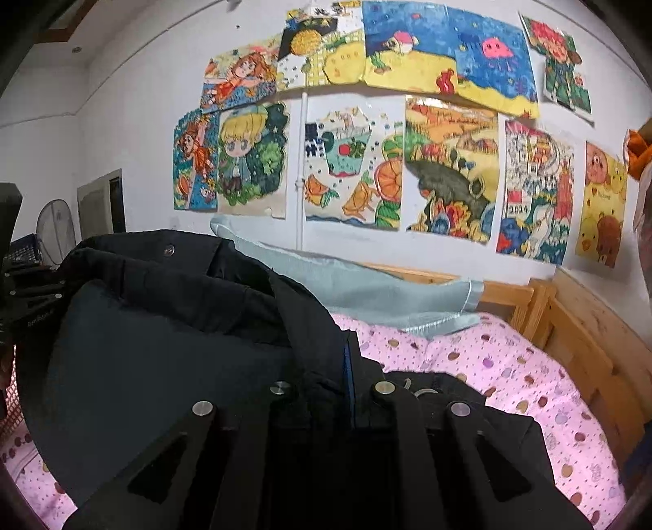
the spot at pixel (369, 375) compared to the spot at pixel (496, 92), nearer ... spot at pixel (369, 375)
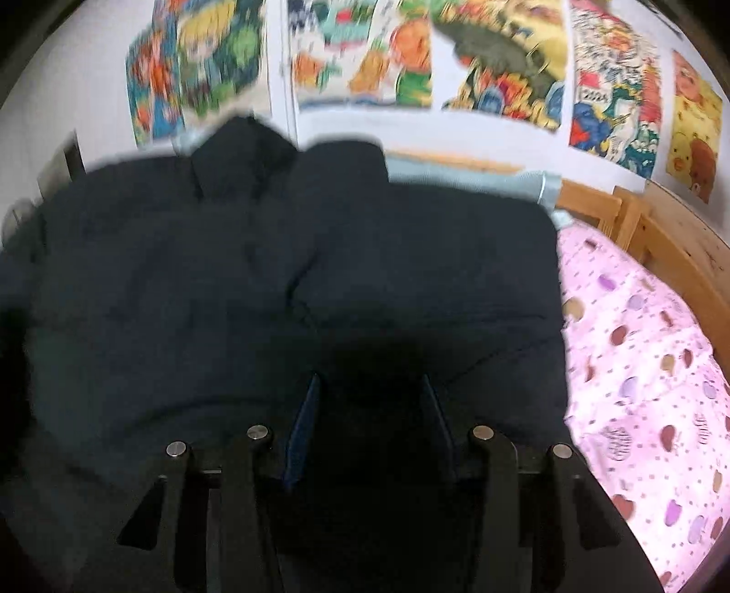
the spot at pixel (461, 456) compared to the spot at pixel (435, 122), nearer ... spot at pixel (461, 456)
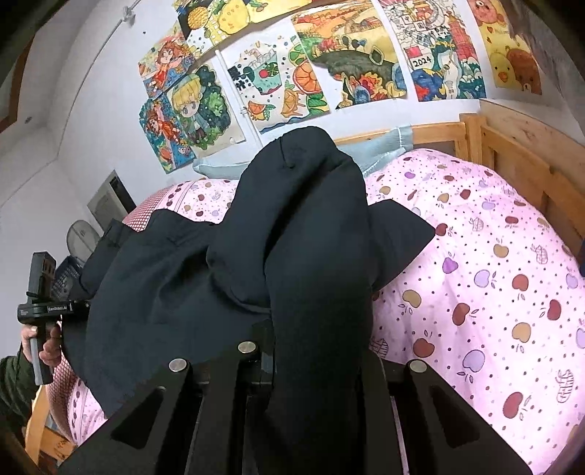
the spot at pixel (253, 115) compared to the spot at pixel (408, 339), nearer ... spot at pixel (408, 339)
